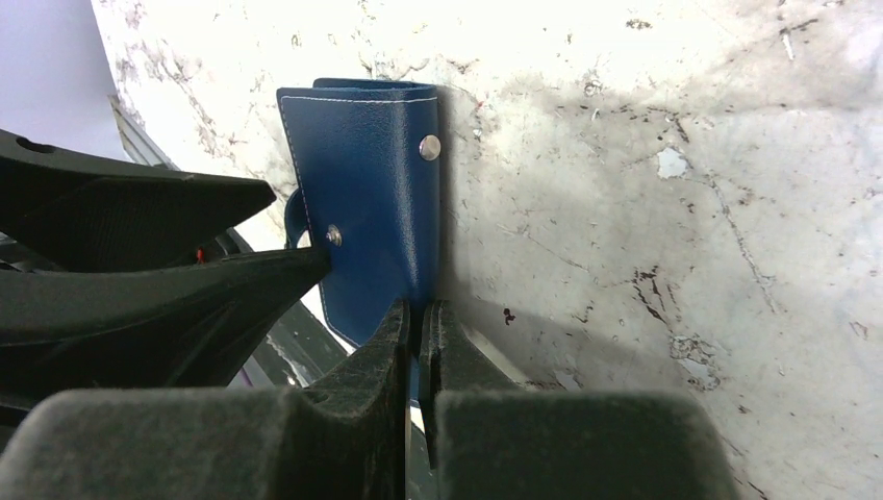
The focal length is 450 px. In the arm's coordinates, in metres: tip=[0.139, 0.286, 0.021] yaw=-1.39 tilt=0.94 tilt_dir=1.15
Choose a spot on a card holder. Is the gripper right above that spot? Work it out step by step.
Card holder: at (359, 124)
Spot straight below the gripper: (451, 296)
Gap right in the picture ≈ -0.018 m
Gap up in the picture ≈ 0.058 m
Picture right, in the arm's axes = (cos(yaw), sin(yaw)) = (cos(-1.39), sin(-1.39)) = (0.180, -0.984)
Picture up, in the arm's axes = (-sin(yaw), cos(yaw)) = (0.984, 0.180)
Move = gap right × picture right + gap up × picture up = -0.018 × (0.180, -0.984) + 0.058 × (0.984, 0.180) = (0.054, 0.028) m
Goal = tip + move = (0.139, 0.286) + (0.054, 0.028) = (0.193, 0.314) m
Distance to move = √(0.054² + 0.028²) = 0.061 m
Lined up (within 0.02 m)? 0.061 ≥ 0.02, so no
